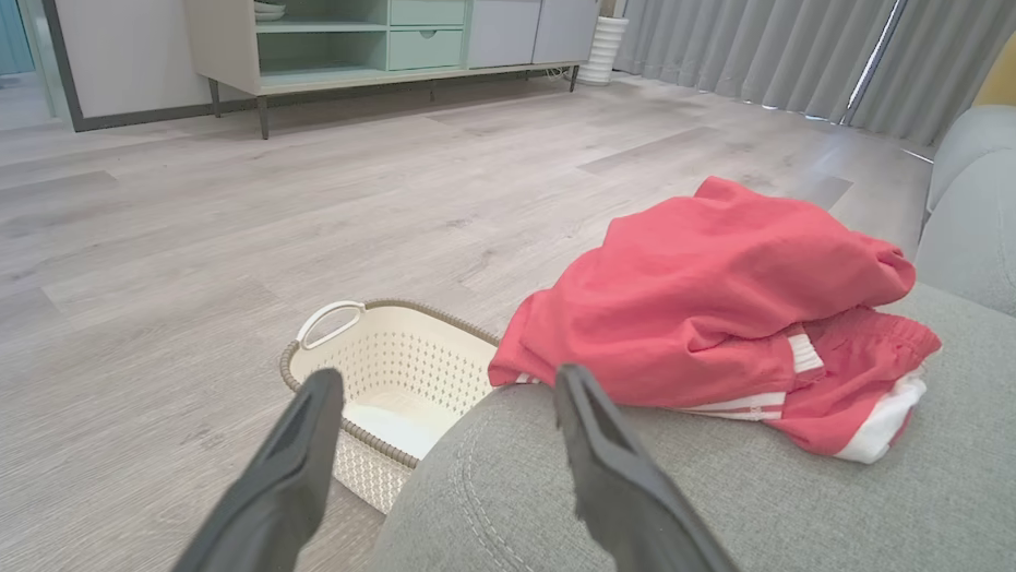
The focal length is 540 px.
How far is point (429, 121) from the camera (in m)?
2.136
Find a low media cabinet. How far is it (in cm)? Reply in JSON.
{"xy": [380, 19], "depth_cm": 189.0}
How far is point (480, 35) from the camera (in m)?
2.259
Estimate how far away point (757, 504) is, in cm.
23.8
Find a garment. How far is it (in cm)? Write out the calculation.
Location: (709, 301)
Opposite edges: (564, 272), (935, 351)
Apparent size = √((935 − 564)² + (351 − 272)²) = 379 px
Real size ≈ 19.7 cm
Depth = focal length × real size ÷ apparent size = 540 × 19.7 ÷ 379 = 28.1 cm
